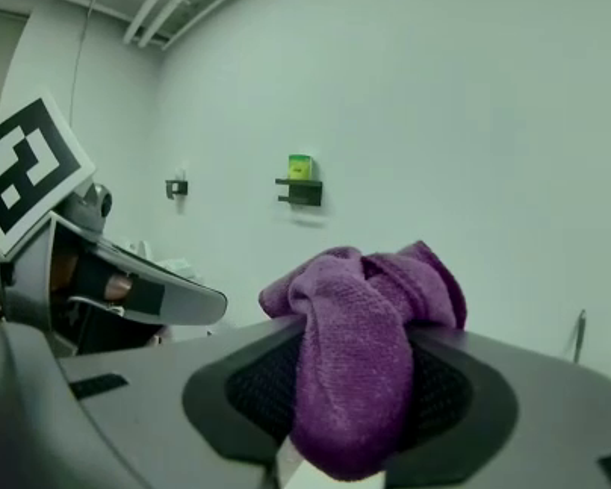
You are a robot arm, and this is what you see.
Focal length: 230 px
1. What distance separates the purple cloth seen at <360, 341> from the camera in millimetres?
That's 79 millimetres.
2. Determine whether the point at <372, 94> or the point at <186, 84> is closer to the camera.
It looks like the point at <372, 94> is nearer.
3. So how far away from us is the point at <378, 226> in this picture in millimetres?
Maybe 778 millimetres.
